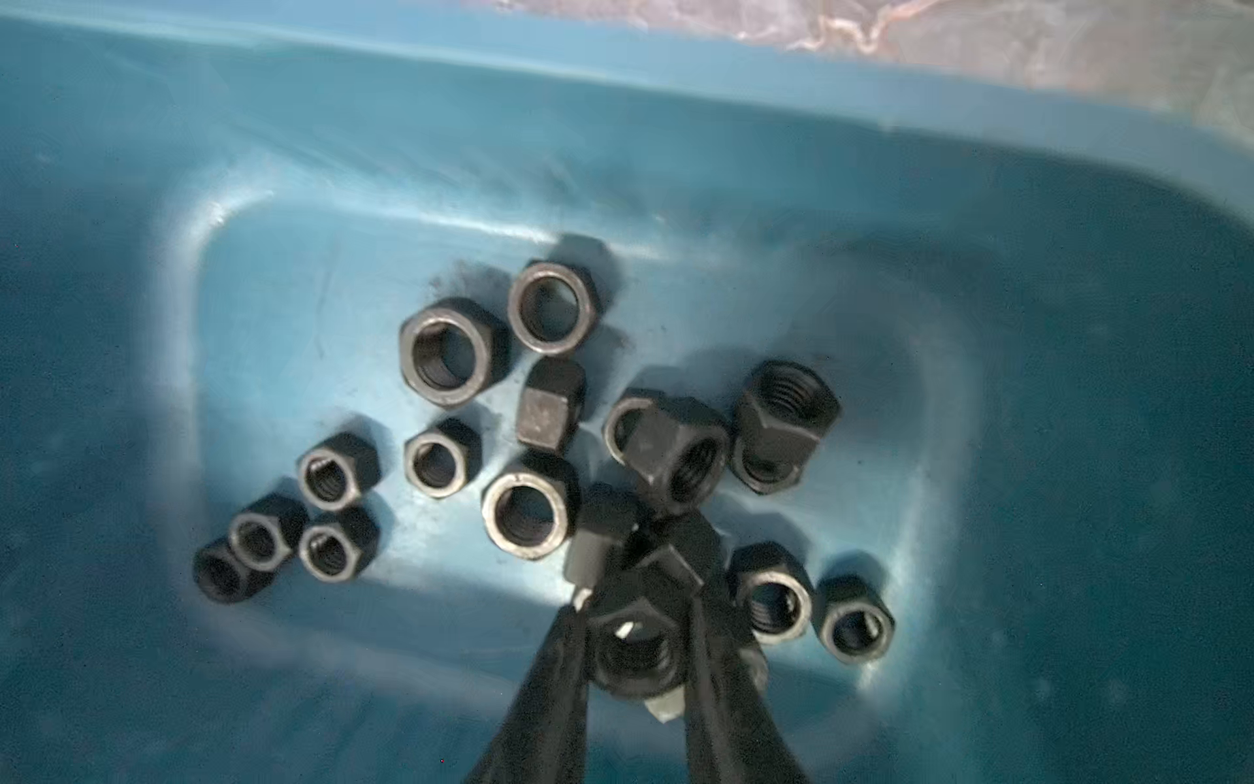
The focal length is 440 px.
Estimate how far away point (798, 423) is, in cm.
9.5
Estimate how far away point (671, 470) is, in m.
0.098
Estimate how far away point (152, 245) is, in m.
0.120
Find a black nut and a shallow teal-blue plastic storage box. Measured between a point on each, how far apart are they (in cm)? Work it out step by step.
Black nut: at (676, 450), depth ≈ 9.7 cm
Shallow teal-blue plastic storage box: at (272, 170), depth ≈ 11.3 cm
Difference across the image ≈ 12.2 cm
Depth difference = 11.3 − 9.7 = 1.6 cm
Straight-line distance = √(difference across the image² + depth difference²) = √(12.2² + 1.6²) = 12.3 cm
